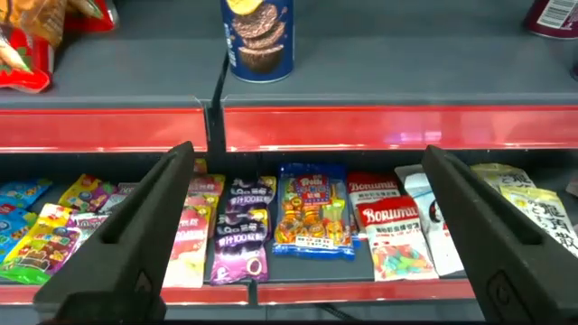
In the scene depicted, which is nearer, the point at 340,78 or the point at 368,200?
the point at 340,78

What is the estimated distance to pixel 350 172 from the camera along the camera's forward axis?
0.744 metres

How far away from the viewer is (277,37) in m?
0.259

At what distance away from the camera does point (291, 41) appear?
0.275 meters

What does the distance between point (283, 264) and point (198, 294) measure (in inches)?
6.68

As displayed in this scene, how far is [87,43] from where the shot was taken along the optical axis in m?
0.356

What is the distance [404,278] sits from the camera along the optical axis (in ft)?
1.865

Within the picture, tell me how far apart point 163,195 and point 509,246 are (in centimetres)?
9.9

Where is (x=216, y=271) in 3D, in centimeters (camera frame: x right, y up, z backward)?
(-13.7, -19.8, -56.6)

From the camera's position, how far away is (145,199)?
0.092m

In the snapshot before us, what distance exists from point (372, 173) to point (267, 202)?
274 millimetres

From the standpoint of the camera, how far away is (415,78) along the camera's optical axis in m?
0.291

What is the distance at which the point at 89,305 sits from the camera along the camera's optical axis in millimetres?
61

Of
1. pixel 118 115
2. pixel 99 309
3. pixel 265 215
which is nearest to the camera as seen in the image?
pixel 99 309

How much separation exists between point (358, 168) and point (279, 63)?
1.694 ft

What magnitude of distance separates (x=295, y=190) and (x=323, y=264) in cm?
16.9

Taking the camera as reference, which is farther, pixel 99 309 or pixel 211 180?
pixel 211 180

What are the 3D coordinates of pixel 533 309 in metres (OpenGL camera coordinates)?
(0.057, -0.033, -0.069)

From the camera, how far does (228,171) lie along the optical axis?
28.91 inches

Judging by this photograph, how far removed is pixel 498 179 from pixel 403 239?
1.072ft

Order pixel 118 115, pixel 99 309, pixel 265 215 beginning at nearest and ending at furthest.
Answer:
1. pixel 99 309
2. pixel 118 115
3. pixel 265 215

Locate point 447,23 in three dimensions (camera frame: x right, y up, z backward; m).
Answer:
(0.214, 0.193, -0.395)

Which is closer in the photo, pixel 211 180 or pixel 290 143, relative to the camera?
pixel 290 143
